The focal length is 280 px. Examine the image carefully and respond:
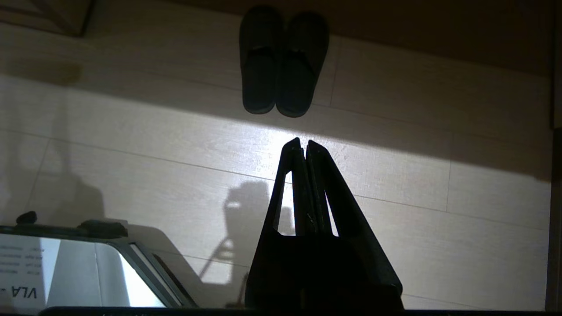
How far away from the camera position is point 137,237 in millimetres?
609

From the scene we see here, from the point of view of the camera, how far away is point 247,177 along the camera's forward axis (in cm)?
64.2

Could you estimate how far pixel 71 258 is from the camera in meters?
0.369

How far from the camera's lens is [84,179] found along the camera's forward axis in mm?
622

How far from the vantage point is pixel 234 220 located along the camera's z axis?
24.64 inches

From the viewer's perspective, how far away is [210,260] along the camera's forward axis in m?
0.610

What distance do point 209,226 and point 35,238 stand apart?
304mm

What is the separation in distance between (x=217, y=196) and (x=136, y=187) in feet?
0.590

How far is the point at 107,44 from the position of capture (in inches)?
26.46

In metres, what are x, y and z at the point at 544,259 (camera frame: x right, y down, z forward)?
(0.604, 0.233, 0.649)

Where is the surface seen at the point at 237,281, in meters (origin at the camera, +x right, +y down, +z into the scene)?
(-0.098, 0.263, 0.607)

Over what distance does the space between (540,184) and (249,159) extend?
698 millimetres

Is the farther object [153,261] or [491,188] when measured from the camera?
[491,188]

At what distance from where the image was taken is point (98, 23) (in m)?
0.680

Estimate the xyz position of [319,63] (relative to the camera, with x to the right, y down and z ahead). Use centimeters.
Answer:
(8.8, -22.6, 67.7)

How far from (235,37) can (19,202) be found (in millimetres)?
605

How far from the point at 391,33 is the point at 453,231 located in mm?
503

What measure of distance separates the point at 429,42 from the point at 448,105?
0.170 m

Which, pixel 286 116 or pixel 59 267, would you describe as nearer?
pixel 59 267

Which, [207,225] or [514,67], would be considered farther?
[514,67]

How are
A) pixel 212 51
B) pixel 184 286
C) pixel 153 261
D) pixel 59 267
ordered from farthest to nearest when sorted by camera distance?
pixel 212 51 → pixel 184 286 → pixel 153 261 → pixel 59 267

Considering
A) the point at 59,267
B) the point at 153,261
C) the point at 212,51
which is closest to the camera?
the point at 59,267

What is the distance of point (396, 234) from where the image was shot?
0.639 meters
